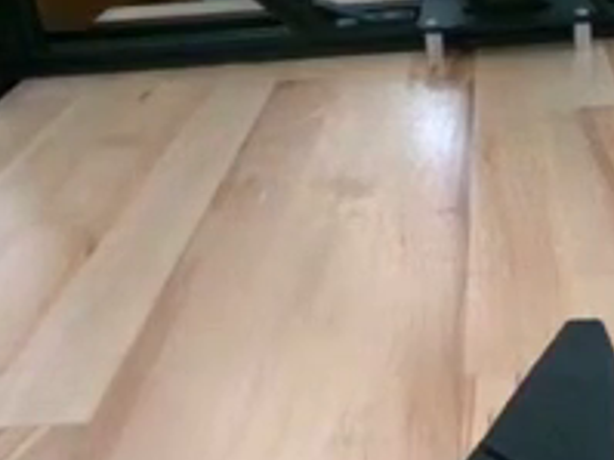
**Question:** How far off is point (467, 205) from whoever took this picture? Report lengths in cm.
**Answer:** 50.4

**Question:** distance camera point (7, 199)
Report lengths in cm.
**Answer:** 59.9

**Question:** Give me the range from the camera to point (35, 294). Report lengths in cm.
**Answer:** 49.5

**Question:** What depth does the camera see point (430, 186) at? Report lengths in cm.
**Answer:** 53.3

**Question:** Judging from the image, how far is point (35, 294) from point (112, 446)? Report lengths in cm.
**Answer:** 13.2

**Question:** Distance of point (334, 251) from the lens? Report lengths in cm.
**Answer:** 48.4

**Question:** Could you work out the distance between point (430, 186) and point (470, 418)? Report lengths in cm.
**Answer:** 19.6

